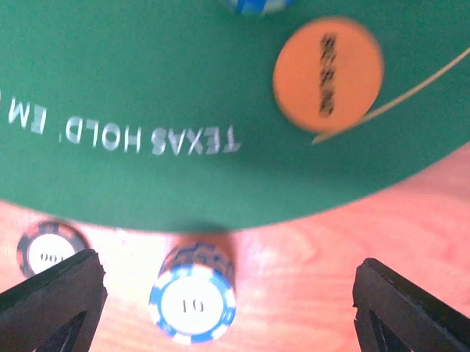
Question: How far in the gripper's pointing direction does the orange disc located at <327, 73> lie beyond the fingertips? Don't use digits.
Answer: seven centimetres

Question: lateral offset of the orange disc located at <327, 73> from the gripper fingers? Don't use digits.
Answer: right four centimetres

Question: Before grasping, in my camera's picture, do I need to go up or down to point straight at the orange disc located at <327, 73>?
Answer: up

